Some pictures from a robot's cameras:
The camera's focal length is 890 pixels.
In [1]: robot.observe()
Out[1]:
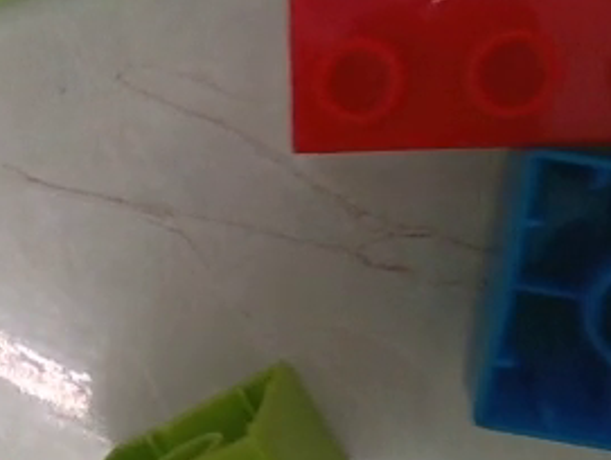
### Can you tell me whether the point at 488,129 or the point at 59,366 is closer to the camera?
The point at 488,129.

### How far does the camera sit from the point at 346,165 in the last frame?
12.4 centimetres.

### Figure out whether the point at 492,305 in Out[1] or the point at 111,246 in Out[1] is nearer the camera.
The point at 492,305 in Out[1].

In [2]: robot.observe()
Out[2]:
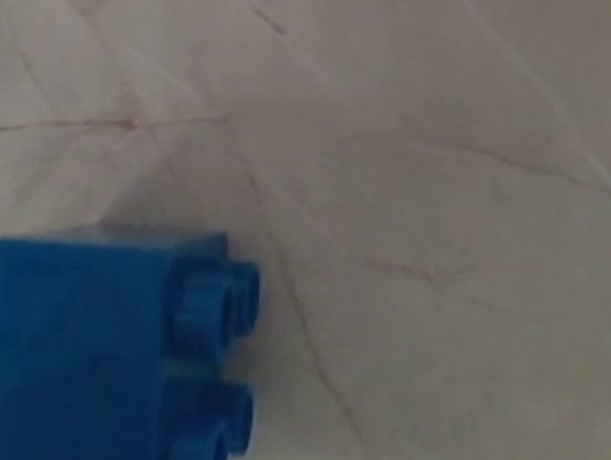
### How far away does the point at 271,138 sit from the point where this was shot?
11.8 centimetres.

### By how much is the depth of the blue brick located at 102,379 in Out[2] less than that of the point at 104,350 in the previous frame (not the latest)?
4.0 centimetres.

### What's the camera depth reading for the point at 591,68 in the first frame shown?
10.0 centimetres.

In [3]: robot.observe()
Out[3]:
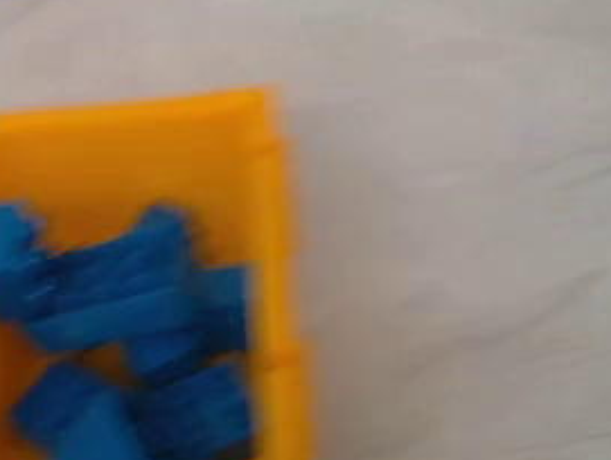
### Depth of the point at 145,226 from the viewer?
35.2 centimetres.

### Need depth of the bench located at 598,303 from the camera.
36.0 centimetres.

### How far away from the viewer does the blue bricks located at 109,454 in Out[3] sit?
27.4 centimetres.

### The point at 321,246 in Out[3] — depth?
38.6 centimetres.

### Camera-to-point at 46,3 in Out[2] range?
12.1 centimetres.

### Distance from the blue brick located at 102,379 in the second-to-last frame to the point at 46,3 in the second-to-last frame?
5.8 centimetres.

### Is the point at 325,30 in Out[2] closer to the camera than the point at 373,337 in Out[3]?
Yes.

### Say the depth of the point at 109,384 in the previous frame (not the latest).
9.1 centimetres.

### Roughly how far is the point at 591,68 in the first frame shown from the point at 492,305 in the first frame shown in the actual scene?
2.8 centimetres.

